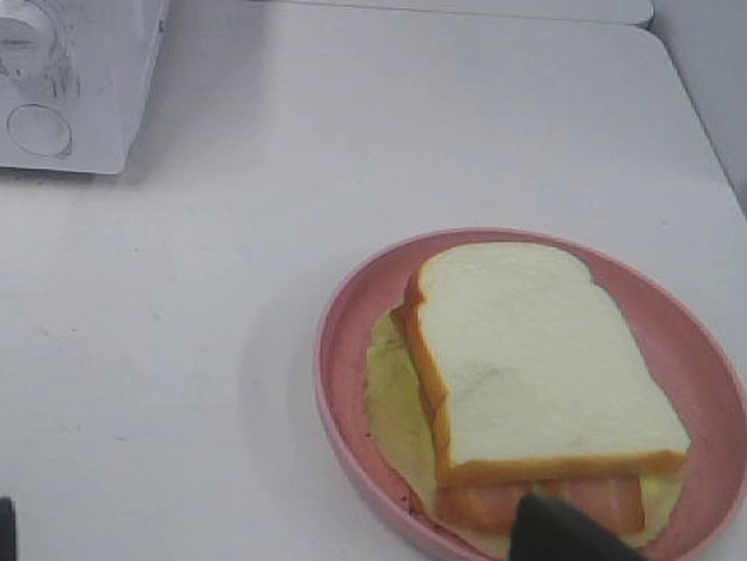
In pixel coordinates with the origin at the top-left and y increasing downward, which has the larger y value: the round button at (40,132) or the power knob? the round button
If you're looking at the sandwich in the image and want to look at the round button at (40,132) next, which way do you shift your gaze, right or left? left
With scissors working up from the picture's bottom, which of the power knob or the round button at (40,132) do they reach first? the round button
